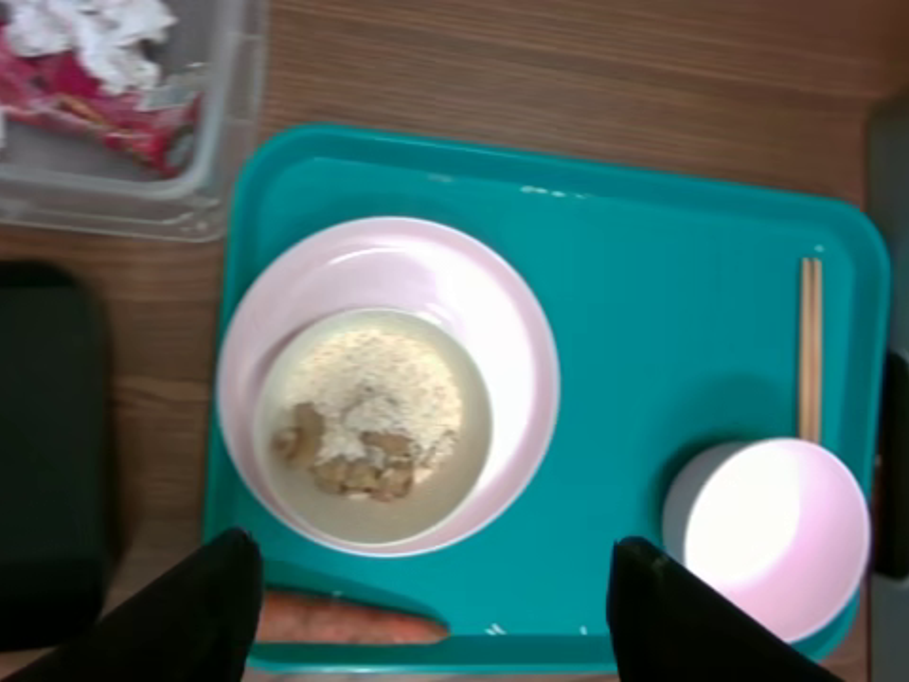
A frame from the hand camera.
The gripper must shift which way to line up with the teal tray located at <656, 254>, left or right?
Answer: Right, I think.
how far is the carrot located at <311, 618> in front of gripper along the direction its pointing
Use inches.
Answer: About 6.4 in along the axis.
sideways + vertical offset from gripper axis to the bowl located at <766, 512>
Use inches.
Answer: The in-plane displacement from the gripper axis to the bowl located at <766, 512> amounts to 8.2 in to the right and 7.6 in down.
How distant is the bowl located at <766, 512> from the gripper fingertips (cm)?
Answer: My estimate: 36.6 cm.
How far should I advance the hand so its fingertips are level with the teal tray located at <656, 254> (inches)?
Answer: The teal tray located at <656, 254>: 11.8 in.
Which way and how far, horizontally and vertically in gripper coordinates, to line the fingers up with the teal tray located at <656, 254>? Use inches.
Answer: The gripper should go 5.4 in to the right and 1.9 in down.
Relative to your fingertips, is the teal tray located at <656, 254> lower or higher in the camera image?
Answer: The teal tray located at <656, 254> is higher in the camera image.
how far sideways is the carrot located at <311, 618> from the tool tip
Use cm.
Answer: My estimate is 6.8 cm to the left.
